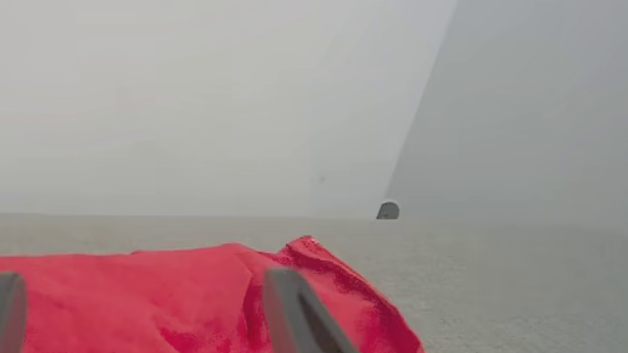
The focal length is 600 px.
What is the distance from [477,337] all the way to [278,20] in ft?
1.36

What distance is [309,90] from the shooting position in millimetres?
719

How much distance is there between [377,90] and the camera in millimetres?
749

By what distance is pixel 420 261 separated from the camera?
415 mm

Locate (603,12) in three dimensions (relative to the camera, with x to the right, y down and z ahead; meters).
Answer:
(0.375, -0.218, 0.915)

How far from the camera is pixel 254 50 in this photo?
0.66m

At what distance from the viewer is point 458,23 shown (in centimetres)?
80.9

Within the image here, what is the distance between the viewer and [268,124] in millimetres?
722

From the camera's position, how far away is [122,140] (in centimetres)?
64.1

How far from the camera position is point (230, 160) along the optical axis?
72.6 cm

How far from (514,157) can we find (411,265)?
620 mm

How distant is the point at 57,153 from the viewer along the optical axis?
1.985ft

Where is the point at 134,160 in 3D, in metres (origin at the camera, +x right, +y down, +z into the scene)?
(-0.201, -0.019, 0.660)

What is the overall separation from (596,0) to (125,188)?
663 mm

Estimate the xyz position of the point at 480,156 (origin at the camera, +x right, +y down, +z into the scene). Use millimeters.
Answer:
(235, -29, 969)

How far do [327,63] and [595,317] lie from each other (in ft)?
1.33
